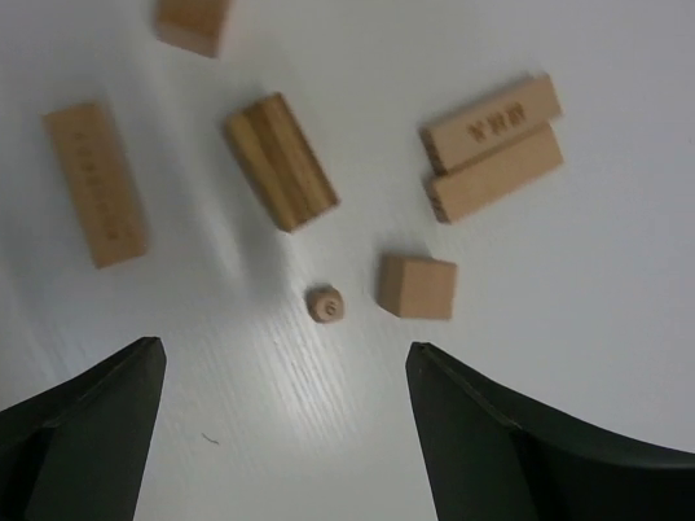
Toward the striped block @ [281, 161], the small cube @ [417, 285] must move in the image in this vertical direction: up.
Left/right direction to push the small cube @ [417, 285] to the striped block @ [281, 161]: left.
